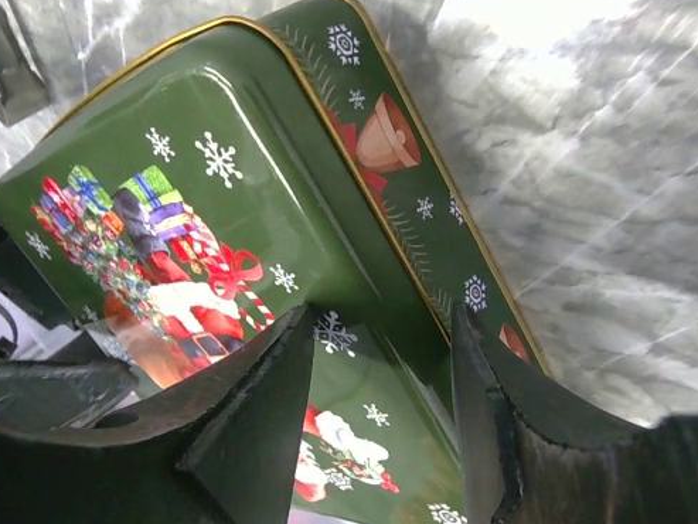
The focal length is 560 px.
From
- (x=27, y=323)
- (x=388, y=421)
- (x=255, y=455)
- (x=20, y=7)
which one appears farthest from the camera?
(x=27, y=323)

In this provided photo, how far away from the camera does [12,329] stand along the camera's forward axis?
29.0 centimetres

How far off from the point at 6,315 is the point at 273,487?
239 millimetres

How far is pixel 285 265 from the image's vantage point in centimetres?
14.2

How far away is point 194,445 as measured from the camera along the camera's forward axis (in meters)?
0.071

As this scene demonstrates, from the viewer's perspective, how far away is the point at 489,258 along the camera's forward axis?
16.9cm

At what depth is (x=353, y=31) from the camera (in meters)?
0.141

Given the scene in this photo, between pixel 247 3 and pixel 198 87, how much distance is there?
7.0cm

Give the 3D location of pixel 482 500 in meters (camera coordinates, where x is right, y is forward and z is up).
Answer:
(0.021, 0.087, -0.038)

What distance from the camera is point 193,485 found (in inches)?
2.68

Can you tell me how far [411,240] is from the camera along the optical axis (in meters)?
0.145

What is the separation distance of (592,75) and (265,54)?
0.074m

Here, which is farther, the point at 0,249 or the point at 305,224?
the point at 0,249

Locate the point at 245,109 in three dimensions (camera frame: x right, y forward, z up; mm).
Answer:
(-22, 120, 32)

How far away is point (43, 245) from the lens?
208mm

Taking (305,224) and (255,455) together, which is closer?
(255,455)

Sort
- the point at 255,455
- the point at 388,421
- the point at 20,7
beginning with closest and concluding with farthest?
1. the point at 255,455
2. the point at 388,421
3. the point at 20,7

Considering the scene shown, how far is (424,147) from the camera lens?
6.10 inches

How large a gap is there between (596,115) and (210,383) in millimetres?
103

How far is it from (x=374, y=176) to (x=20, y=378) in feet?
0.464

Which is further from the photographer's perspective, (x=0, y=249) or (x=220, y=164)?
(x=0, y=249)

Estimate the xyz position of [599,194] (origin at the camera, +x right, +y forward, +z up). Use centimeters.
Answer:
(6.5, 13.8, 1.7)

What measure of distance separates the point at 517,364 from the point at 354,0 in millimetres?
105
